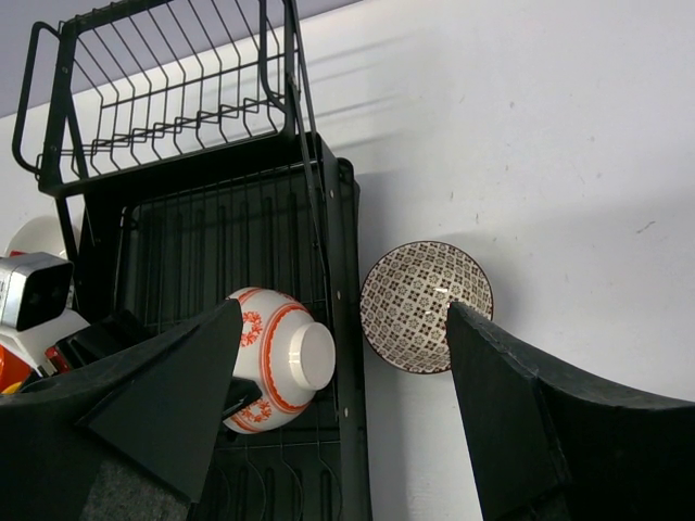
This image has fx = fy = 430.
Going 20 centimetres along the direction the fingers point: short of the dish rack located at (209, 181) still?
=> Yes.
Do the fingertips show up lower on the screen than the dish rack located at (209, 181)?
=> Yes.
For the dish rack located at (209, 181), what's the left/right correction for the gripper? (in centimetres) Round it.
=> 16 centimetres left.
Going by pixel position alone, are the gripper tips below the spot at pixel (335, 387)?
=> No.
